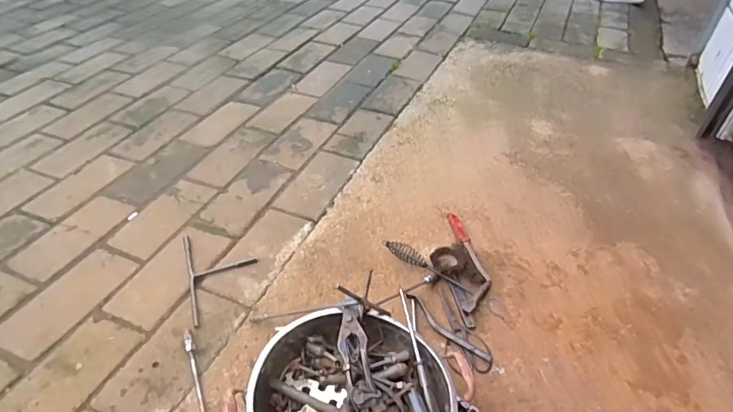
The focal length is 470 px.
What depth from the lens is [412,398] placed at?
75.1 centimetres

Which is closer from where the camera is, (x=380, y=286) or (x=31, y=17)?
(x=380, y=286)

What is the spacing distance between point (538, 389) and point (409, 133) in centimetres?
92.1

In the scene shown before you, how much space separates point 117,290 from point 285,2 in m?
2.041

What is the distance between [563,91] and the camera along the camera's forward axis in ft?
6.366

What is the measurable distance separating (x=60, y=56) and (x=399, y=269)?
1.755 meters

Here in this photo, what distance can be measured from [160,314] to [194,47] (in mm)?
1409

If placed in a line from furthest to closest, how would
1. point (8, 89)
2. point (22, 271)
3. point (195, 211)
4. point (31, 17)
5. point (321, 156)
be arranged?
point (31, 17) > point (8, 89) > point (321, 156) > point (195, 211) > point (22, 271)

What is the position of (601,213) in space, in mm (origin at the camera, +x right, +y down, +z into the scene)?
(663, 20, 1324)

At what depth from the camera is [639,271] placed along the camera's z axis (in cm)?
115.9

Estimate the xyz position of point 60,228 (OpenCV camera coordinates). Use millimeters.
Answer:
(-758, 54, 1159)

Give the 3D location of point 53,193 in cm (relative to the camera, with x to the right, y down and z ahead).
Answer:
(-84.6, -3.3, 126.6)

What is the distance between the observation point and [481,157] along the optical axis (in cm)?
149.1

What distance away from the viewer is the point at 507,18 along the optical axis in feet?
8.730

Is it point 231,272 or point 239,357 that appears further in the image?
point 231,272

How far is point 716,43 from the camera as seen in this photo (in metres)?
2.074

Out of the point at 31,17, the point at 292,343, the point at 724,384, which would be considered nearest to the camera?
the point at 292,343

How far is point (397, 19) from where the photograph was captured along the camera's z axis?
2.489 m

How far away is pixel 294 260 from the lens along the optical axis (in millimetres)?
1097

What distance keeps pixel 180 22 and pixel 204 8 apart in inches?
7.29

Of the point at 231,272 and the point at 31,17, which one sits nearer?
the point at 231,272

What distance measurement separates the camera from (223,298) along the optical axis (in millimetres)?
1007

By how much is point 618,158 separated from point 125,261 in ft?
4.898
